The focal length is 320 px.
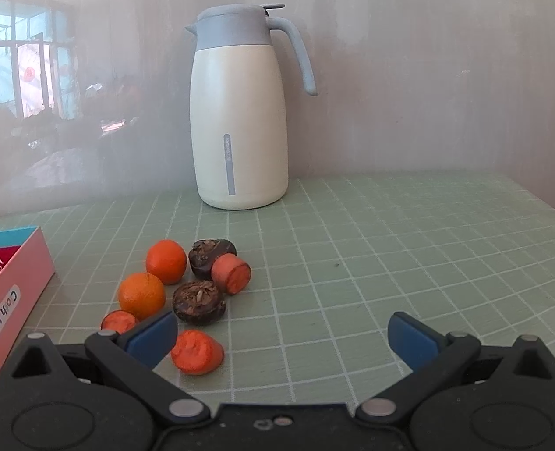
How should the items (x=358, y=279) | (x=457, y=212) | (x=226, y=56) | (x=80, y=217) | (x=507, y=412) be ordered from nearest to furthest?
(x=507, y=412) < (x=358, y=279) < (x=226, y=56) < (x=457, y=212) < (x=80, y=217)

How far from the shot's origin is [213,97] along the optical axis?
1.213 ft

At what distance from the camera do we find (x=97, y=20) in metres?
0.39

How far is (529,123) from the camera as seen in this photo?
0.54 meters

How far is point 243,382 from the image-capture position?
0.19 meters

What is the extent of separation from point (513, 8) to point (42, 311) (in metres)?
0.91

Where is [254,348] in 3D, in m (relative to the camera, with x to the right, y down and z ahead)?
(-0.016, 0.087, 0.219)

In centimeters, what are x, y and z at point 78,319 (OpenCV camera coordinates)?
(-17.7, 8.2, 24.2)

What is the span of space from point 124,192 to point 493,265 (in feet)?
1.81

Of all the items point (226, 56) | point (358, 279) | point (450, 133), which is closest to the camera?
point (358, 279)

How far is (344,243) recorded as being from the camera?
1.119 feet

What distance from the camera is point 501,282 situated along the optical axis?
0.845 feet

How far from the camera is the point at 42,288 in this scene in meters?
0.27

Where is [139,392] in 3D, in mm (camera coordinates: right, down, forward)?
(-30, 35, 58)

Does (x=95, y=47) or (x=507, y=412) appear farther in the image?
(x=95, y=47)

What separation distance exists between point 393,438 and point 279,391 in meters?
0.15

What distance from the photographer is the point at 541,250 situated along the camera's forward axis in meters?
0.30

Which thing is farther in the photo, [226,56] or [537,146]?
[537,146]

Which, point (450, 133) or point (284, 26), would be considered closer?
point (284, 26)

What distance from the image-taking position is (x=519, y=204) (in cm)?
41.7

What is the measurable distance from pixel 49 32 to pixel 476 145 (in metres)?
0.82

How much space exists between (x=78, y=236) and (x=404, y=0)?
62.3cm

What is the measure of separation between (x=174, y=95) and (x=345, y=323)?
1.378 feet
